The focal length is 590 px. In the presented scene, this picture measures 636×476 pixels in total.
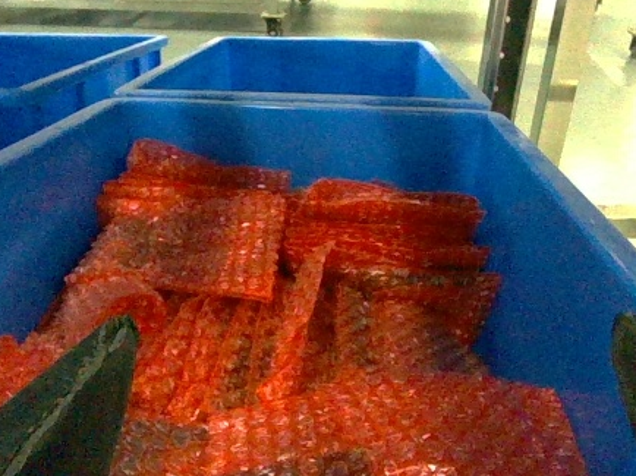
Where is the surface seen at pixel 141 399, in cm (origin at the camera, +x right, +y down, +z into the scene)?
(-8.2, 7.5, 27.7)

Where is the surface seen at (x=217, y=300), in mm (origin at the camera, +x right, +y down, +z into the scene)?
(-63, 39, 372)

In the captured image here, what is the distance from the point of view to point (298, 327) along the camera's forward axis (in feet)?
1.064

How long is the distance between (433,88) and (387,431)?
1.960 ft

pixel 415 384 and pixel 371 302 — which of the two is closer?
pixel 415 384

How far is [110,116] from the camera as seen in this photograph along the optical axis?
488 mm

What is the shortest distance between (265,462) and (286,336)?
0.280 ft

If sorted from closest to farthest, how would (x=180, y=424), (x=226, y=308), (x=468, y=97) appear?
(x=180, y=424) → (x=226, y=308) → (x=468, y=97)

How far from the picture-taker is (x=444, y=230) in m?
0.439

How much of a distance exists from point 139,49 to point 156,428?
70.8cm

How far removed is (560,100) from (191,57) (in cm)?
48.7

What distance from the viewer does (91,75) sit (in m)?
0.695

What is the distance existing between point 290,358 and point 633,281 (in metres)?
0.162

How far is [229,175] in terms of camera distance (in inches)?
19.11

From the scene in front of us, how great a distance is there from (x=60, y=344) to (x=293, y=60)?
2.410 ft

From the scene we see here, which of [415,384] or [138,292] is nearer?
[415,384]

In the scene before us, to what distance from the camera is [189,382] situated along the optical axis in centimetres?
29.8

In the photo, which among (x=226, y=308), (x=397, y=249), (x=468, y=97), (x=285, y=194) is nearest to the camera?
(x=226, y=308)

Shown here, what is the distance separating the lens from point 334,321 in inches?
14.59

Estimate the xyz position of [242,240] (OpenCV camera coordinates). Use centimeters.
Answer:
(-5.2, 0.2, 40.4)

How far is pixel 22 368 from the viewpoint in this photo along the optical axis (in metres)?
0.269

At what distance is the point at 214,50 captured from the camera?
0.860 metres

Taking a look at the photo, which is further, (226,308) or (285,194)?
(285,194)
